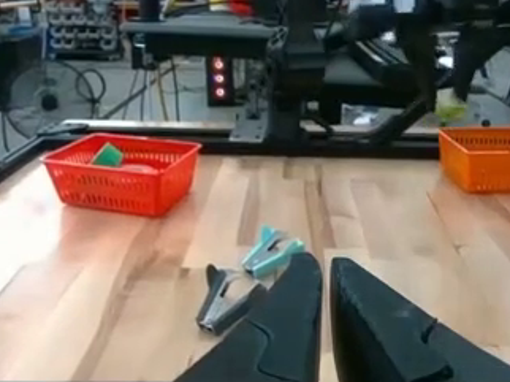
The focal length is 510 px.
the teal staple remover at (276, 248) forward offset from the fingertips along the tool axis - 13.3in
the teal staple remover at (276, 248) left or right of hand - Left
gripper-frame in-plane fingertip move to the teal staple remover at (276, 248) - 0.5in left, 6.4in down
